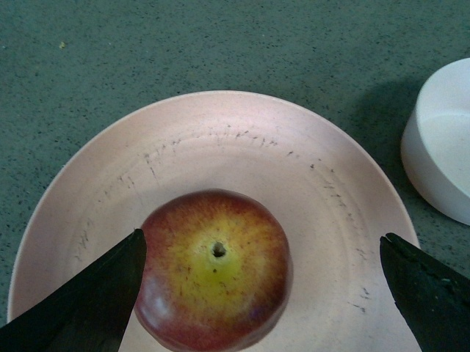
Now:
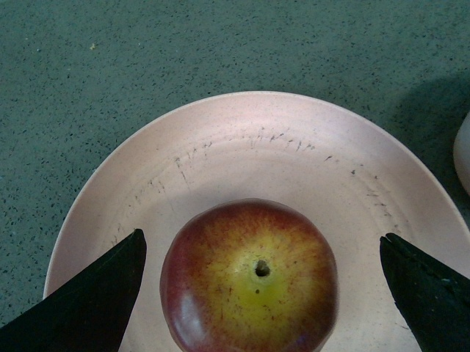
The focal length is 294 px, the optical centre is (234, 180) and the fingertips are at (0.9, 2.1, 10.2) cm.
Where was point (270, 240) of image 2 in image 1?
[226, 224]
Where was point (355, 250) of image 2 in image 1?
[313, 238]
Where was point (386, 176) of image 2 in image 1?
[341, 169]
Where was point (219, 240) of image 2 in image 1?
[179, 224]
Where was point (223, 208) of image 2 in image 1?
[185, 197]
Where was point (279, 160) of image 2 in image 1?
[244, 155]
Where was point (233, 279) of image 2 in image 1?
[192, 259]
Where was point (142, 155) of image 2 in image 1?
[111, 151]
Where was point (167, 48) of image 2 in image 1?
[138, 49]
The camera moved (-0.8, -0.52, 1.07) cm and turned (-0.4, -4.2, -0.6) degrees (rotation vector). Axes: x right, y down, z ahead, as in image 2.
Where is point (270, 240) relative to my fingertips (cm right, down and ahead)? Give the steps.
In image 1: (226, 224)
Lens distortion: small
With the camera's turn undone = (226, 224) rotated by (0.4, 4.2, 0.6) degrees = (247, 222)
Disparity in x = 247 − 270 = -23 px
Pixels from centre = 247 − 234 = 13 px
Depth = (focal length × move right − pixels from centre × move ahead) ÷ disparity = (294 × (-0.8) − 13 × 1.07) ÷ (-23) = (-235.2 − 13.91) ÷ (-23) = -249.11 ÷ (-23) = 10.8 cm
Right of the camera = (x − centre x) × depth ÷ focal length = (270 − 234) × 10.8 ÷ 294 = 1.3 cm
Down from the camera = (y − centre y) × depth ÷ focal length = (240 − 180) × 10.8 ÷ 294 = 2.2 cm
Offset = (right, down, depth) − fingertips = (1.3, 2.2, 10.8) − (0.9, 2.1, 10.2) = (0.4, 0.1, 0.6) cm
Between the fingers? maybe
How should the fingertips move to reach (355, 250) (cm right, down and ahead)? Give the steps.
In image 1: (313, 238)
Lens distortion: small
With the camera's turn undone = (313, 238) rotated by (0.4, 4.2, 0.6) degrees = (336, 238)
Disparity in x = 336 − 355 = -19 px
Pixels from centre = 336 − 234 = 102 px
Depth = (focal length × move right − pixels from centre × move ahead) ÷ disparity = (294 × (-0.8) − 102 × 1.07) ÷ (-19) = (-235.2 − 109.14) ÷ (-19) = -344.34 ÷ (-19) = 18.1 cm
Right of the camera = (x − centre x) × depth ÷ focal length = (355 − 234) × 18.1 ÷ 294 = 7.4 cm
Down from the camera = (y − centre y) × depth ÷ focal length = (250 − 180) × 18.1 ÷ 294 = 4.3 cm
Offset = (right, down, depth) − fingertips = (7.4, 4.3, 18.1) − (0.9, 2.1, 10.2) = (6.5, 2.2, 7.9) cm
Between the fingers? no
